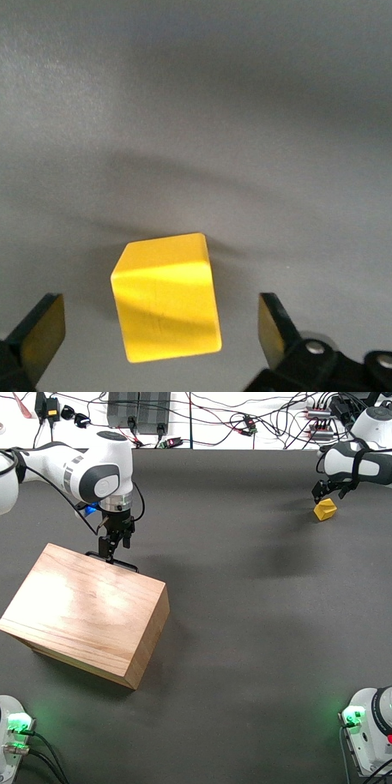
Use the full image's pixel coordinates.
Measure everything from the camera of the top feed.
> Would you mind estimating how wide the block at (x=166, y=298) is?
0.047 m
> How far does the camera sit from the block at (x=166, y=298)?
0.158 m
